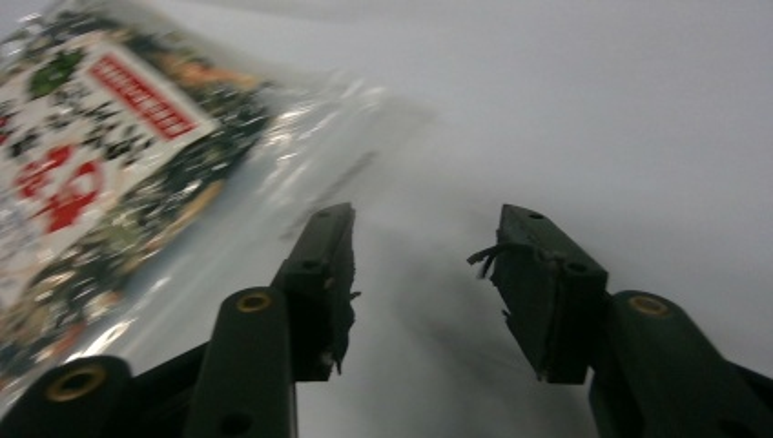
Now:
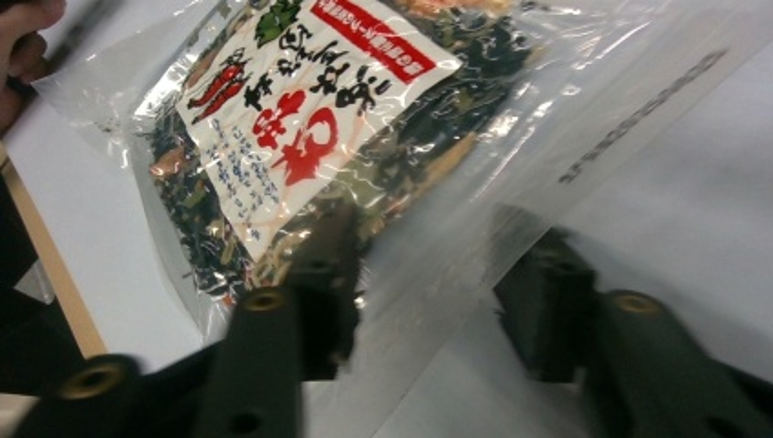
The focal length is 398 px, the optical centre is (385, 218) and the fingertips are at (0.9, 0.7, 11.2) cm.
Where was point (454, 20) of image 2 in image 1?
[221, 92]
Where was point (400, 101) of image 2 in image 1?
[162, 155]
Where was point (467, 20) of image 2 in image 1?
[227, 91]
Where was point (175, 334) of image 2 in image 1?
out of view
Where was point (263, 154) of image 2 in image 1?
[23, 205]
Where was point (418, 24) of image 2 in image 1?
[185, 92]
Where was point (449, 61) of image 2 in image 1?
[208, 123]
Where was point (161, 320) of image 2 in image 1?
out of view
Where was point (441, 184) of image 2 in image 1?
[192, 223]
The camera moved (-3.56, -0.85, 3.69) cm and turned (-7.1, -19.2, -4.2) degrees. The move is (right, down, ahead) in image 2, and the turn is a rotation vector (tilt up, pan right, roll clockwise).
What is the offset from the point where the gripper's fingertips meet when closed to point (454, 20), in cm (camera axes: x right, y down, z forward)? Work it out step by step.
Match in image 1: (221, 92)
Lens distortion: small
Corrected for the turn = (221, 92) rotated by (7.1, 19.2, 4.2) degrees = (370, 40)
Parallax in x = 370 − 454 = -84 px
Pixels from centre = 370 − 385 = -15 px
Depth = (focal length × move right − pixels from centre × move ahead) / parallax = (398 × (-3.56) − (-15) × 3.69) / (-84) = (-1416.88 − (-55.35)) / (-84) = -1361.53 / (-84) = 16.2 cm
Right of the camera = (x − centre x) × depth / focal length = (454 − 385) × 16.2 / 398 = 2.8 cm
Down from the camera = (y − centre y) × depth / focal length = (20 − 218) × 16.2 / 398 = -8.1 cm
Offset = (right, down, depth) − fingertips = (2.8, -8.1, 16.2) − (0.9, 0.7, 11.2) = (1.9, -8.8, 5.0) cm
If I closed now, would that point be between the fingertips? no
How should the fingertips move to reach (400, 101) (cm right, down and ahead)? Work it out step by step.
Match in image 1: (162, 155)
Lens distortion: small
Corrected for the turn = (162, 155) rotated by (7.1, 19.2, 4.2) degrees = (317, 103)
Parallax in x = 317 − 400 = -83 px
Pixels from centre = 317 − 385 = -68 px
Depth = (focal length × move right − pixels from centre × move ahead) / parallax = (398 × (-3.56) − (-68) × 3.69) / (-83) = (-1416.88 − (-250.92)) / (-83) = -1165.96 / (-83) = 14.0 cm
Right of the camera = (x − centre x) × depth / focal length = (400 − 385) × 14.0 / 398 = 0.5 cm
Down from the camera = (y − centre y) × depth / focal length = (101 − 218) × 14.0 / 398 = -4.1 cm
Offset = (right, down, depth) − fingertips = (0.5, -4.1, 14.0) − (0.9, 0.7, 11.2) = (-0.4, -4.8, 2.8) cm
If I closed now, would that point be between the fingertips? no
